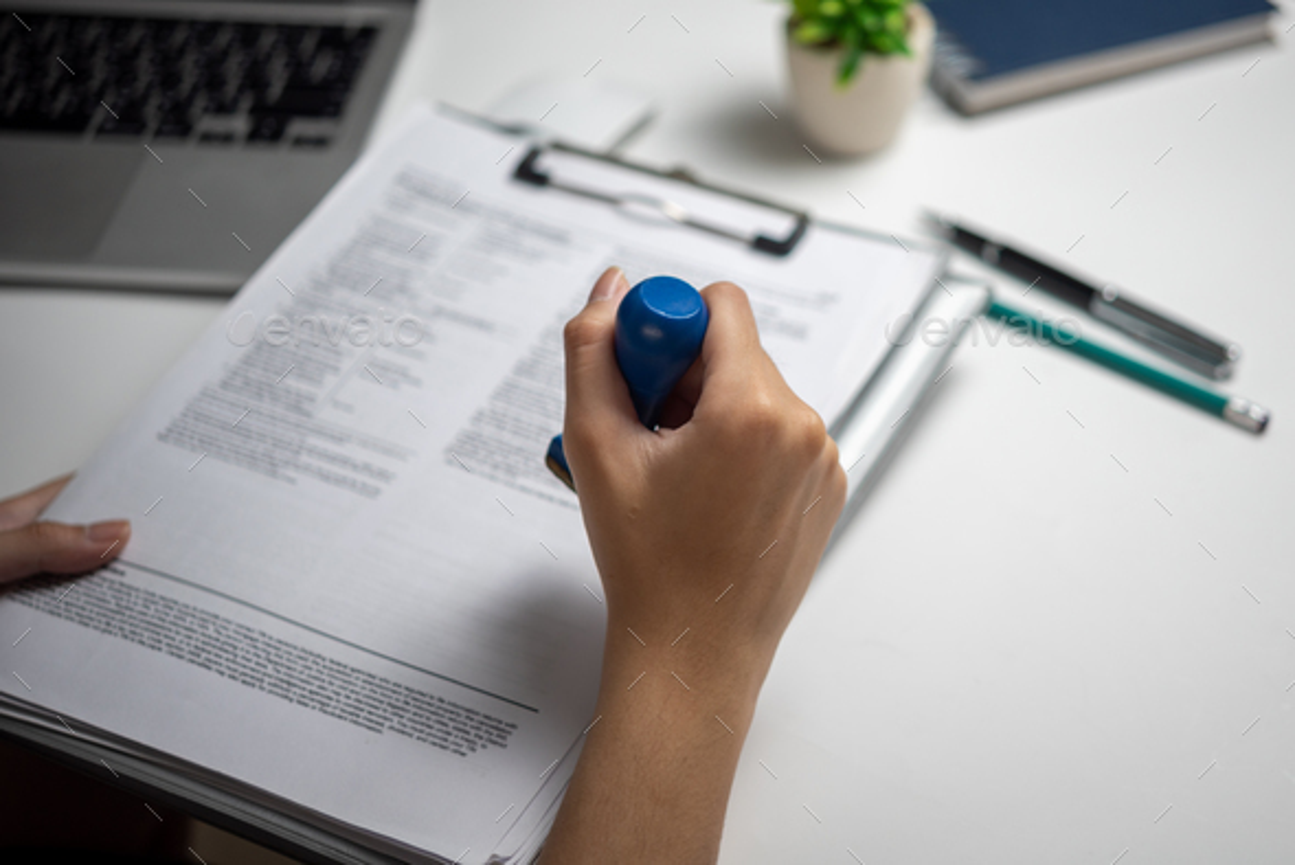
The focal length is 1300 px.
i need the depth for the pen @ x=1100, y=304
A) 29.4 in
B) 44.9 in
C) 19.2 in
C

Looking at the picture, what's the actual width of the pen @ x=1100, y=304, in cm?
1.3 cm

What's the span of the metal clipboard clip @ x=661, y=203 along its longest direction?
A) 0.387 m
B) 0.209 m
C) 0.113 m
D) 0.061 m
C

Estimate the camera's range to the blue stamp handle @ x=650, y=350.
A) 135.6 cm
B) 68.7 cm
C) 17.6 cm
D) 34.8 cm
D

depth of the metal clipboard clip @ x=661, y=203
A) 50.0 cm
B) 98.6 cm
A

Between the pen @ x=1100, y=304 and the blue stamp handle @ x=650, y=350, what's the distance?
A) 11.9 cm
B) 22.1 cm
B

